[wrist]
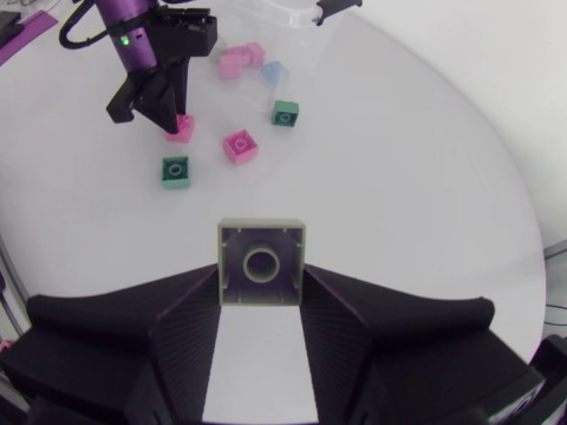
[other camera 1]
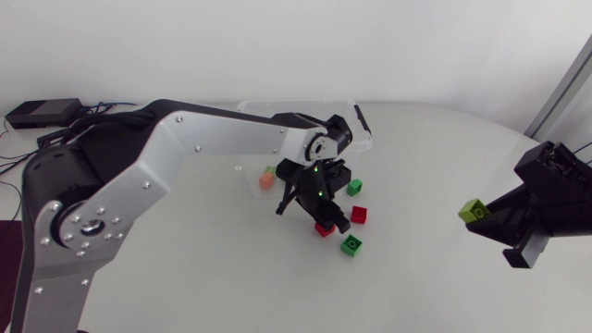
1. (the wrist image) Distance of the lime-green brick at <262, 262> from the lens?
It's roughly 97 mm from the lens.
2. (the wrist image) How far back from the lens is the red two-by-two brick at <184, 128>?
It's roughly 303 mm from the lens.
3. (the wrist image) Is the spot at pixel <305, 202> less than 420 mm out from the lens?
yep
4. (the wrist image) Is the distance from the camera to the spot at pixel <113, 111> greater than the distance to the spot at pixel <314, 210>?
nope
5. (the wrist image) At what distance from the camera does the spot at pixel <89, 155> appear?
It's 283 mm away.
